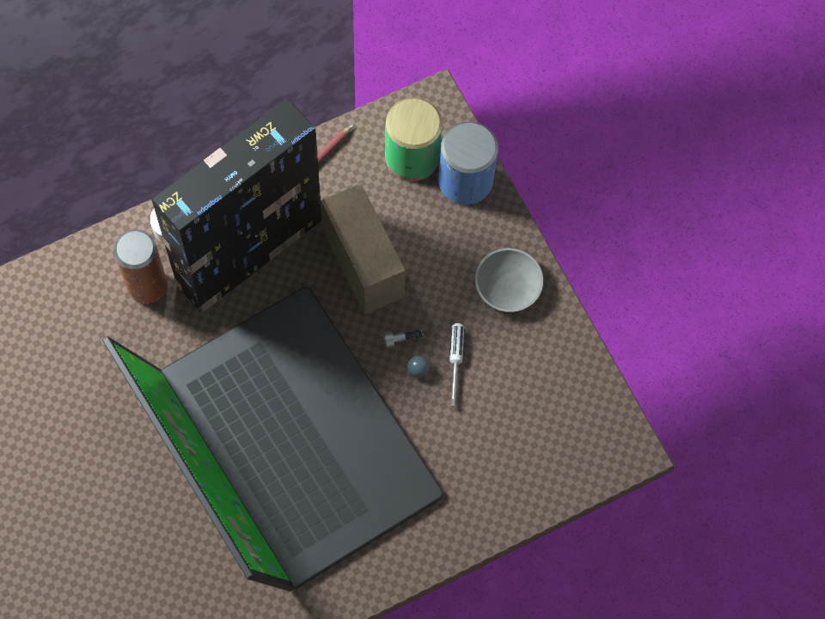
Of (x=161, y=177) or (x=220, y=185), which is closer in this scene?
(x=220, y=185)

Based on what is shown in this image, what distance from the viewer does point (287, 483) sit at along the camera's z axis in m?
2.200

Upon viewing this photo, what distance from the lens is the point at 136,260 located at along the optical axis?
2.169 m

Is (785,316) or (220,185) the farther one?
(785,316)

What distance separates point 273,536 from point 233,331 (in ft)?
0.908

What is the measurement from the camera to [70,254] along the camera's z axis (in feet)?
7.592

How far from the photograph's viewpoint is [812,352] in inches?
125.53

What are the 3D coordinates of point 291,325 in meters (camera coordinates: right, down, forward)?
(-0.157, 0.021, 2.274)

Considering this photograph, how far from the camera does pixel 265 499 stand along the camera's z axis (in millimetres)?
2192

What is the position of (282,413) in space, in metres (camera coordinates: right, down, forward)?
(-0.167, 0.134, 2.231)

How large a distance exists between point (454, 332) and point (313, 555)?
0.344 meters

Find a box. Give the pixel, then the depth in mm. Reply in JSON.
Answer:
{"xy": [241, 205], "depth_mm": 2098}

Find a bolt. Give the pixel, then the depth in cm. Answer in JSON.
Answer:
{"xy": [400, 337], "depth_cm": 226.6}

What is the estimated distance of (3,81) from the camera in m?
2.548

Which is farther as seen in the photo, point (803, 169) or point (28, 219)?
point (803, 169)

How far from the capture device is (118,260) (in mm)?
2172

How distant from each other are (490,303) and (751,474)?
3.313 feet

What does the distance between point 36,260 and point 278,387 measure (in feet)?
1.217

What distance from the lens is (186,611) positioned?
7.070ft
